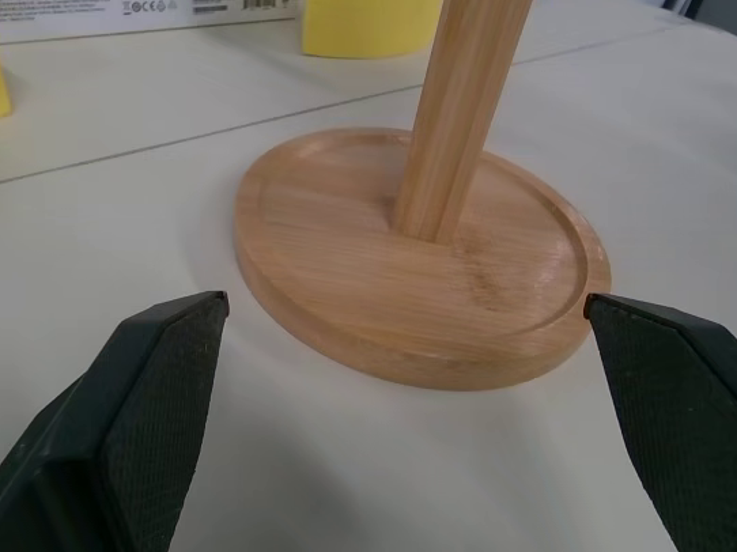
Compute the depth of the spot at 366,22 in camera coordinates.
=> around 31 centimeters
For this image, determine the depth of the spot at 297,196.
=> around 18 centimeters
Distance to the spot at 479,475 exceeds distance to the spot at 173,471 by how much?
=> around 5 centimeters
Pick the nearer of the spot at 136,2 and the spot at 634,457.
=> the spot at 634,457
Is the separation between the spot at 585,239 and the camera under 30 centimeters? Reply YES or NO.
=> YES
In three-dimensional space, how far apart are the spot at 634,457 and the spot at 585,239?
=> around 12 centimeters
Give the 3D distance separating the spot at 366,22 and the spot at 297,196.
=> around 17 centimeters
